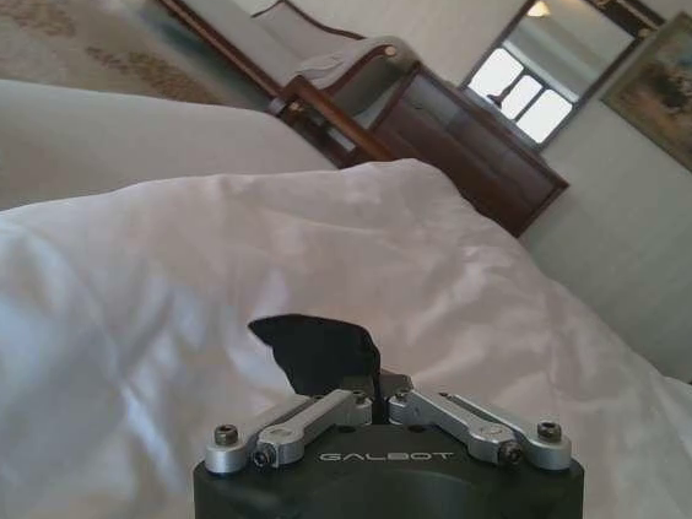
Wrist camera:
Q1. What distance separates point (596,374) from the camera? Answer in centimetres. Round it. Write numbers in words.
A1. eighty-nine centimetres

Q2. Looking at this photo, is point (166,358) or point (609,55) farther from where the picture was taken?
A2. point (609,55)

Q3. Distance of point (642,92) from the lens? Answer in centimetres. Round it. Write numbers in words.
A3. two hundred ninety-eight centimetres

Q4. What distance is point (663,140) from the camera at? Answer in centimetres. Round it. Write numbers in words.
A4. three hundred centimetres

